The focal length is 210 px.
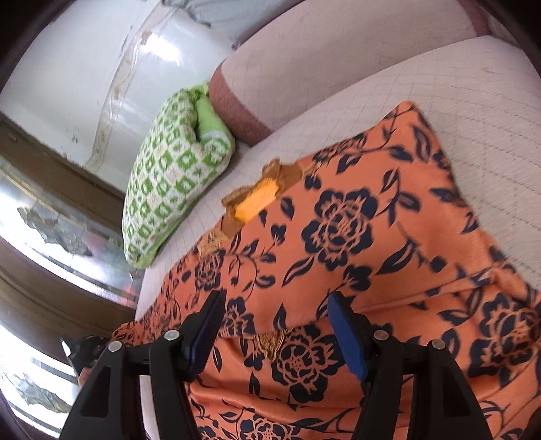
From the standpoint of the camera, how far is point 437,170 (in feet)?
0.370

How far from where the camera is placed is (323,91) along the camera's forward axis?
1.117 ft

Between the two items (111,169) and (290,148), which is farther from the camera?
(111,169)

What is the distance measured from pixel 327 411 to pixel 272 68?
1.704 feet

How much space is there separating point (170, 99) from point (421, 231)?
0.682m

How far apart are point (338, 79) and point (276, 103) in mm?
146

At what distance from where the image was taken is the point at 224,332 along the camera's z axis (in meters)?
0.209

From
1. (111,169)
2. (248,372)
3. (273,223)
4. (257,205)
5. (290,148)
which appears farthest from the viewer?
(111,169)

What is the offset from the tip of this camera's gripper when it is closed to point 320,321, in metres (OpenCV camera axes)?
(0.037, 0.032, 0.028)

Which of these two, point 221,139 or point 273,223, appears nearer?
point 273,223

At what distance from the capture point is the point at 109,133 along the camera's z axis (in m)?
0.707

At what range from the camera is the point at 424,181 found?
4.61 inches

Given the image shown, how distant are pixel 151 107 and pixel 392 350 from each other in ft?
3.288

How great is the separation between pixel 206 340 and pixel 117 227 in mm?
1176

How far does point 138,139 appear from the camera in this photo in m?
0.772

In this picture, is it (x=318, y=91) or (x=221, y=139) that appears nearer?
(x=318, y=91)

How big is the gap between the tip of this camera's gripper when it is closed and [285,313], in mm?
50

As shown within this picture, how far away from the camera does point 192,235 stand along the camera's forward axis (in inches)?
17.39

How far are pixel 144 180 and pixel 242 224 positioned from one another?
0.351m

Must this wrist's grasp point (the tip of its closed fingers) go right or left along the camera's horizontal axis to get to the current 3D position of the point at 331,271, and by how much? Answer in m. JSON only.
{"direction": "right", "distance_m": 0.044}

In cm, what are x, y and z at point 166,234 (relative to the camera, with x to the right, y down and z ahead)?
(-29.8, -0.8, 52.0)

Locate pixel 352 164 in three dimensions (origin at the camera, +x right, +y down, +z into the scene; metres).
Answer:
(0.076, -0.070, 0.182)

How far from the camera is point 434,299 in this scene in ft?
0.334

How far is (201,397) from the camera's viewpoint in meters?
0.165

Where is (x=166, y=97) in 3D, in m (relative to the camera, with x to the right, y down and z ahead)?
(-0.433, -0.561, 0.610)

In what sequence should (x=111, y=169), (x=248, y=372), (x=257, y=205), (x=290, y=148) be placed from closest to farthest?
1. (x=248, y=372)
2. (x=257, y=205)
3. (x=290, y=148)
4. (x=111, y=169)

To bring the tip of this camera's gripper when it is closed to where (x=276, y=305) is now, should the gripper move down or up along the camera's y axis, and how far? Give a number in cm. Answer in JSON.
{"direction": "down", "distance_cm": 2.4}
